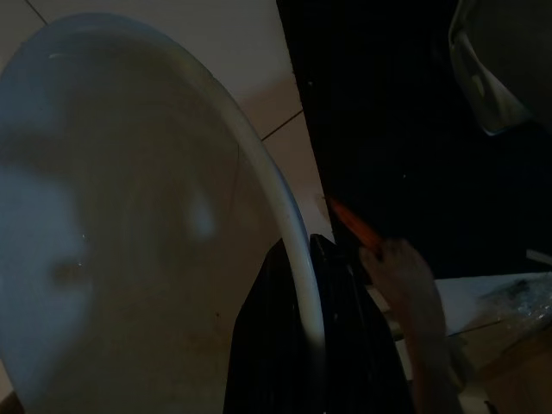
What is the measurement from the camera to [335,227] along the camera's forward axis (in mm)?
592

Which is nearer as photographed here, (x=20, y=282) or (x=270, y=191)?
(x=270, y=191)

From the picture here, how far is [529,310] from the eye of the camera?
0.59m

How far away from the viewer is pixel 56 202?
0.15m

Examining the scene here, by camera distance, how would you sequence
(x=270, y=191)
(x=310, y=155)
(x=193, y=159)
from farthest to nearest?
1. (x=310, y=155)
2. (x=193, y=159)
3. (x=270, y=191)

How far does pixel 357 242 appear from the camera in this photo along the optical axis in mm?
590

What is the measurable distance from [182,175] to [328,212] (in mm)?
471

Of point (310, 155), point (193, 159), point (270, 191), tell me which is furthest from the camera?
point (310, 155)

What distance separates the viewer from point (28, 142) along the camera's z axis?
13.0cm

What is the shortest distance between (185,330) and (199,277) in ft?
0.08

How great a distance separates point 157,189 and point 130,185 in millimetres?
12

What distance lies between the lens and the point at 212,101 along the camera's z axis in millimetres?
71

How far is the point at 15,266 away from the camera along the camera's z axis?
0.15 meters

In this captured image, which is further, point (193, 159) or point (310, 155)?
point (310, 155)

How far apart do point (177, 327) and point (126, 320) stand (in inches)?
1.01

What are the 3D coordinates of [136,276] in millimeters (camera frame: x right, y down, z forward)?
(-62, 30, 152)

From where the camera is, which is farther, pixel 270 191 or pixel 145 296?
pixel 145 296

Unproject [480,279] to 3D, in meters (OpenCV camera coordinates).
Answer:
(0.331, 0.120, 0.581)

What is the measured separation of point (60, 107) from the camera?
12.1 cm

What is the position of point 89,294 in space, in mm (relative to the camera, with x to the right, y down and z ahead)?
(-86, 39, 157)

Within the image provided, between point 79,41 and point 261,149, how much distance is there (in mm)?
63

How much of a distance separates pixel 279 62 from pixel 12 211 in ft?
1.42

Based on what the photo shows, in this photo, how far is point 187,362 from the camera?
14.3cm
